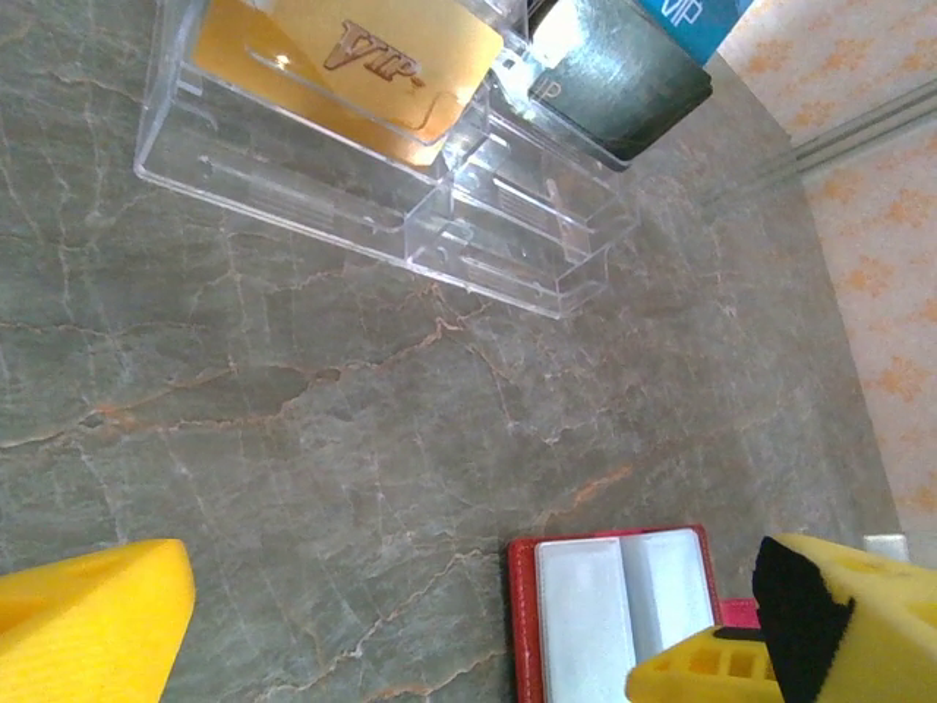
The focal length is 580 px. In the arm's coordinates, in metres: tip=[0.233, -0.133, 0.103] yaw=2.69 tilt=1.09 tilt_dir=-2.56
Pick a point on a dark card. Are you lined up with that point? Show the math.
Dark card: pixel (615, 73)
Where the gripper would land if lowered straight down: (233, 580)
Offset right in the picture ≈ 0.088 m
Offset up in the picture ≈ 0.185 m
Picture right, in the arm's axes = (cos(yaw), sin(yaw)) = (cos(2.69), sin(2.69)) = (-0.900, 0.436)
Picture up, in the arm's axes = (-sin(yaw), cos(yaw)) = (-0.436, -0.900)
Move = offset right × picture right + offset up × picture up = 0.088 × (-0.900, 0.436) + 0.185 × (-0.436, -0.900) = (-0.160, -0.128) m
New position = tip + move = (0.233, -0.133) + (-0.160, -0.128) = (0.073, -0.261) m
Distance to move = √((-0.160)² + (-0.128)²) = 0.205 m
Lined up (within 0.02 m)? 0.205 ≥ 0.02, so no
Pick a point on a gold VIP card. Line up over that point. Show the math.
Gold VIP card: pixel (344, 59)
Where the gripper would land if lowered straight down: (233, 580)
Offset right in the picture ≈ -0.008 m (measured parallel to the ground, though from here the point appears right of the landing spot)
Offset up in the picture ≈ 0.149 m
Picture right, in the arm's axes = (cos(yaw), sin(yaw)) = (cos(2.69), sin(2.69)) = (-0.900, 0.436)
Picture up, in the arm's axes = (-sin(yaw), cos(yaw)) = (-0.436, -0.900)
Move = offset right × picture right + offset up × picture up = -0.008 × (-0.900, 0.436) + 0.149 × (-0.436, -0.900) = (-0.058, -0.138) m
New position = tip + move = (0.233, -0.133) + (-0.058, -0.138) = (0.175, -0.271) m
Distance to move = √((-0.058)² + (-0.138)²) = 0.150 m
Lined up to begin with (within 0.02 m)? 0.150 ≥ 0.02, so no
